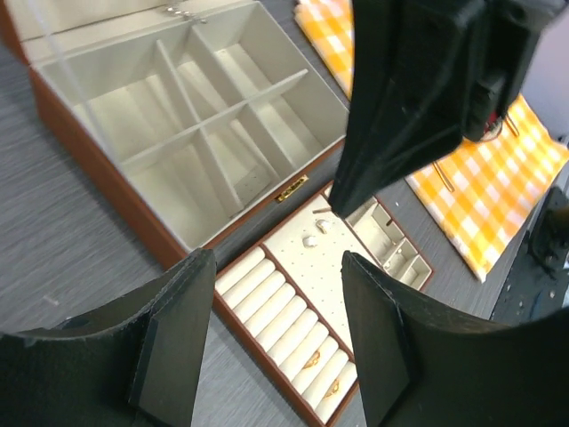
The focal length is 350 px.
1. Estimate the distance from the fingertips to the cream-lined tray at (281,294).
About 0.159 m.
